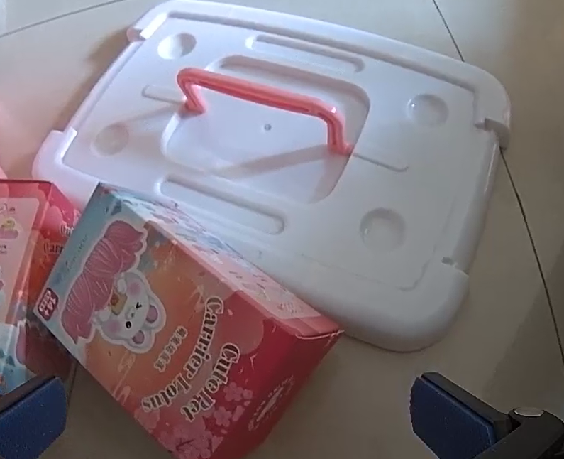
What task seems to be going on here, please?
The gripper seems to be handling or sorting small colourful boxes beside a lidded storage container.
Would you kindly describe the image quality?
Slightly soft, with dim indoor light
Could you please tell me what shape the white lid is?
The white lid is a rectangle with rounded corners.
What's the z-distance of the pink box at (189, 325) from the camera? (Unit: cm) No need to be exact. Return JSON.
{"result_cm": 19}
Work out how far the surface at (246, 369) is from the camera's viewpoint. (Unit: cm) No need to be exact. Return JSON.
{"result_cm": 18}
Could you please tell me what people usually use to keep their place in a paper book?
A bookmark
